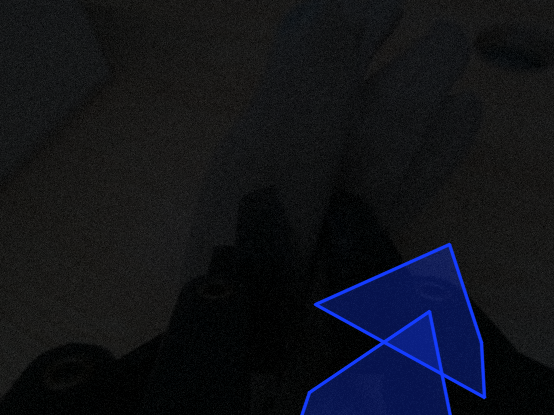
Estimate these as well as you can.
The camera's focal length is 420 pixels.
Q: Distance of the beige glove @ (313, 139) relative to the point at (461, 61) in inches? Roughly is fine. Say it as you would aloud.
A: Three inches.
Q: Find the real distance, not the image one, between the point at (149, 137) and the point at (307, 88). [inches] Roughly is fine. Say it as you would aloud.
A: Seven inches.
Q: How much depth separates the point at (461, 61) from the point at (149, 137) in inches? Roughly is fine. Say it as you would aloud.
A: Four inches.
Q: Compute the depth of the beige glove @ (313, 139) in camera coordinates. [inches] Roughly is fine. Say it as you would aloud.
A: Four inches.
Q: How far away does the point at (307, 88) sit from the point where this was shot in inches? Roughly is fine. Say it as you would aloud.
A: Four inches.
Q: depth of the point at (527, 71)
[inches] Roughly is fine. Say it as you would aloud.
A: Ten inches.
